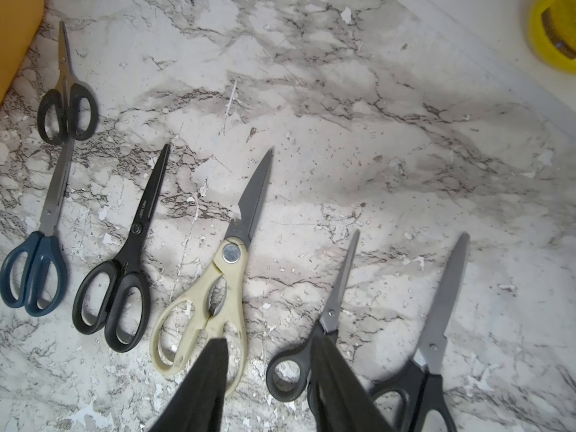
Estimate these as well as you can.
Checking: how far is the surface at (411, 81) from my camera right now in cm? Reply in plain English. Answer: Maybe 20.8 centimeters.
What's the distance from my viewpoint to the surface at (309, 168) in cm? Reply in plain English. Answer: It's roughly 21.1 centimeters from the lens.
What's the camera depth reading for the surface at (176, 225) in cm? Reply in plain English. Answer: The surface at (176, 225) sits about 21.6 centimeters away.
